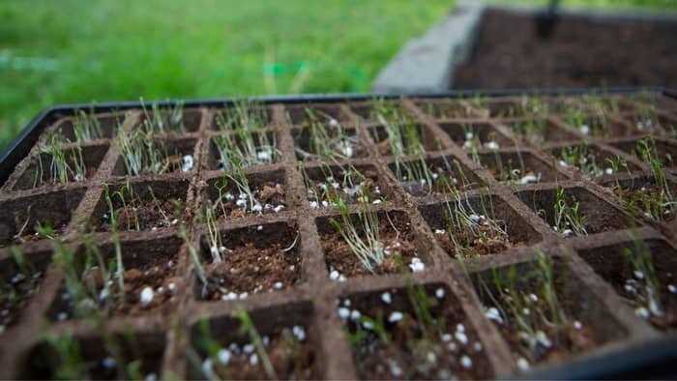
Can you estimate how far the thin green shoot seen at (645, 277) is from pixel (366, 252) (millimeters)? 109 mm
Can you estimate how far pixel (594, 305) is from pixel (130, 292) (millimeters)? 169 mm
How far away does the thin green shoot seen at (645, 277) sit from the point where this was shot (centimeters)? 19.4 cm
